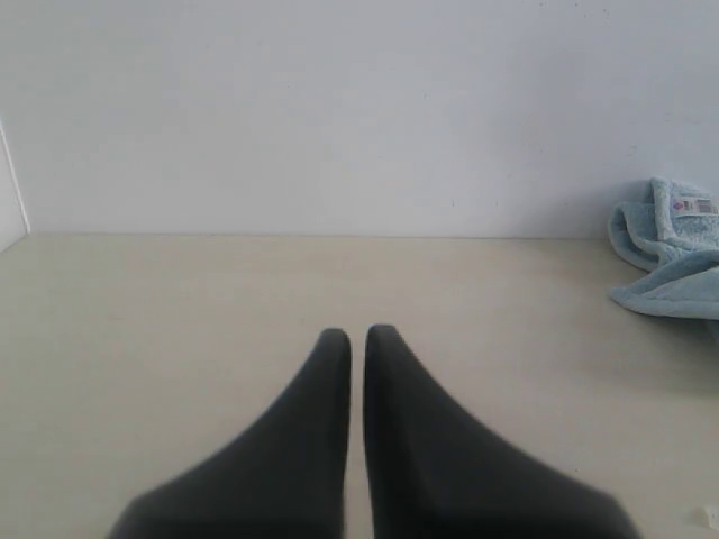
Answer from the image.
Q: How far is the towel at (674,264) from where the picture was taken (centimetres)? A rough figure will do. Tell me briefly.
A: The camera is separated from the towel at (674,264) by 52 cm.
Q: Range to pixel (627,419) (centimetres)? A rough figure will do. Tell me briefly.
A: The z-distance from the camera to pixel (627,419) is 38 cm.
Q: In this image, is pixel (485,350) over 30 cm away from the camera? Yes or no?
A: Yes
Q: Say the depth of pixel (698,74). Measure in centimetres. A rough figure will do. Tell me briefly.
A: Pixel (698,74) is at a depth of 55 cm.
Q: Find the depth of pixel (274,109). Measure in centimetres. A rough figure will do. Tell me briefly.
A: The z-distance from the camera to pixel (274,109) is 58 cm.
Q: How far into the scene is pixel (688,153), counting from the camera (centimetres)? A rough figure will do. Tell me briefly.
A: The camera is separated from pixel (688,153) by 59 cm.
